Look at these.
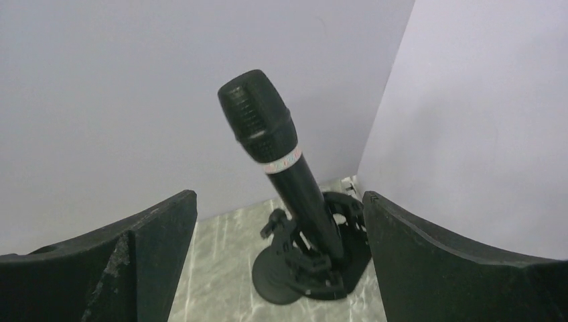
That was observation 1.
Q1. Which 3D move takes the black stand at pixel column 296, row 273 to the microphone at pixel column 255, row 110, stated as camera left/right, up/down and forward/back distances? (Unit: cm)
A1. 3.0 centimeters left; 13.4 centimeters up; 5.8 centimeters back.

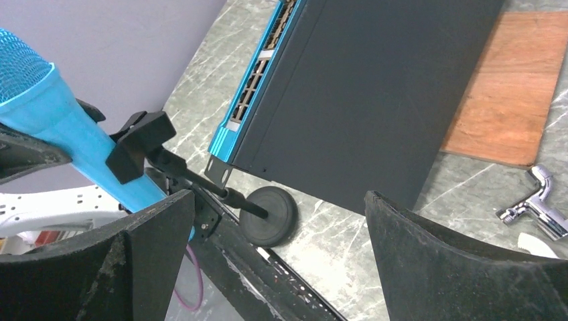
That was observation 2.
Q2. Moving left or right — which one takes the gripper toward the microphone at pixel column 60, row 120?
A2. Left.

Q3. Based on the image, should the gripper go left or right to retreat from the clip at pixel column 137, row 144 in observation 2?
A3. Right.

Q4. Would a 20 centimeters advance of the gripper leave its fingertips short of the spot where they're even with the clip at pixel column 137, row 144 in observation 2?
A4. No.

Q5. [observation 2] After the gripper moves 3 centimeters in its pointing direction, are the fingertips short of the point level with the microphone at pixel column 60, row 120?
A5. Yes.

